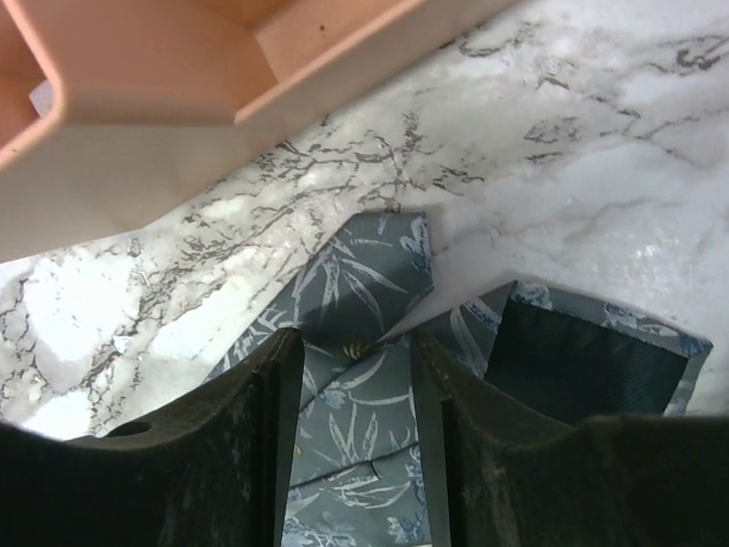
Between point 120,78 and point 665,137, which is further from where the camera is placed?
point 665,137

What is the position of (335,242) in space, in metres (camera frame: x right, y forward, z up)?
(-0.009, 0.150, 0.010)

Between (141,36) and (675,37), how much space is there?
12.5 centimetres

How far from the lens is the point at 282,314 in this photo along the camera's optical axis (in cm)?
15.9

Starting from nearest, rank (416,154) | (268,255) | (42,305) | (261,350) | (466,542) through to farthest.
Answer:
(466,542)
(261,350)
(416,154)
(268,255)
(42,305)

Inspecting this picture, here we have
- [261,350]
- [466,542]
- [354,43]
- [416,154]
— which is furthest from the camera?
[416,154]

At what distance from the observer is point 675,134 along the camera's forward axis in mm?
122

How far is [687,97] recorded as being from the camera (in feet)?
0.39

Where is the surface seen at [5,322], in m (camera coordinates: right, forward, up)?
(-0.162, 0.210, -0.022)

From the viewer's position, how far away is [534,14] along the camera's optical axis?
12.4 cm

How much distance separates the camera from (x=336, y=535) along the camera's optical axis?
0.18 meters

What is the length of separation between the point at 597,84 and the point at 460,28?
0.130 feet

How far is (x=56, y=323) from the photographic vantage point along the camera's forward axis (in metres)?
0.20

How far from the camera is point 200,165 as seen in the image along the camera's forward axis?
0.13 metres

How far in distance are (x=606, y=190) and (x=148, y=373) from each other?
0.600 feet

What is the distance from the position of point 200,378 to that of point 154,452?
0.468 feet

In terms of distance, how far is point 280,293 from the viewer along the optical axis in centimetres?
16.1

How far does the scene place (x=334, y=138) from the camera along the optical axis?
0.15 meters

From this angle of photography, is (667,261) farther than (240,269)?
No

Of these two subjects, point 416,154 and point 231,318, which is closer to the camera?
point 416,154

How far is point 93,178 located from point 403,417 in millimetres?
116

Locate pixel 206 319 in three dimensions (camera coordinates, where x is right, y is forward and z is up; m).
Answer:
(-0.060, 0.179, -0.018)
